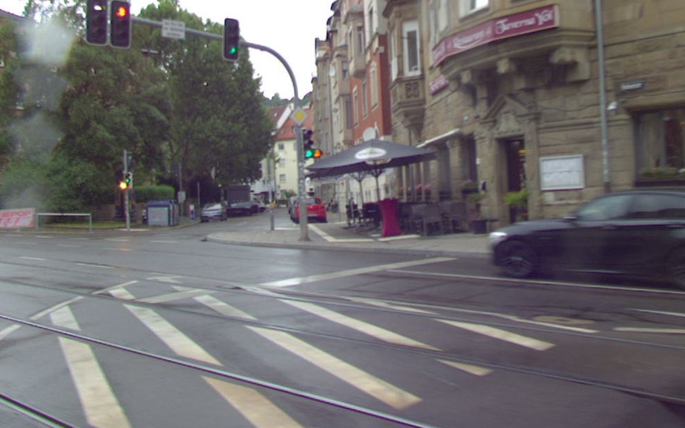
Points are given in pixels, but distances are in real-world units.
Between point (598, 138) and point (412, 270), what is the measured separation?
5.74 m

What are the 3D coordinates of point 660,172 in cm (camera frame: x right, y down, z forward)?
(681, -88, 1521)

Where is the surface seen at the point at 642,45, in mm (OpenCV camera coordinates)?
(6408, -3512, 15069)

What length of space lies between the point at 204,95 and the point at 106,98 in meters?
27.3

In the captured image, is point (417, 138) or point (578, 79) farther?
point (417, 138)

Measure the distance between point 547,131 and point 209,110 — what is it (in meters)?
56.6

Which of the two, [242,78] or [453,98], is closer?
[453,98]

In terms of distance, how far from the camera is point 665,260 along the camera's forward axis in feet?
32.6

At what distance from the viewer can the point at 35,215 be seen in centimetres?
3716

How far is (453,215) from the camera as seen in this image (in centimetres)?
1915

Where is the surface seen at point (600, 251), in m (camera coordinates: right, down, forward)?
(3.84, 0.53, 10.60)

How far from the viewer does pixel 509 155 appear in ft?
60.0

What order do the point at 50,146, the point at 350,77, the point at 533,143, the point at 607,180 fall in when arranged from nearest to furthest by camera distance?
the point at 607,180 < the point at 533,143 < the point at 50,146 < the point at 350,77

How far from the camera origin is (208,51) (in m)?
68.6

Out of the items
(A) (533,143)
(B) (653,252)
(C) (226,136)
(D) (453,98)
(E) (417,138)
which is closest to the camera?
(B) (653,252)

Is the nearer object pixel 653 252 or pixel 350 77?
pixel 653 252

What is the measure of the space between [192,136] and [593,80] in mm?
58071

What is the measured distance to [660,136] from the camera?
1535 centimetres

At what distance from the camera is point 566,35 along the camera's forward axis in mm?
15414

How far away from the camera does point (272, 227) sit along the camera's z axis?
29.4 meters

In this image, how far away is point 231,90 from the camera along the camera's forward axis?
2760 inches

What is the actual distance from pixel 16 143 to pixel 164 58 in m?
30.7

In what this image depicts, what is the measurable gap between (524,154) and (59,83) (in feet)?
105
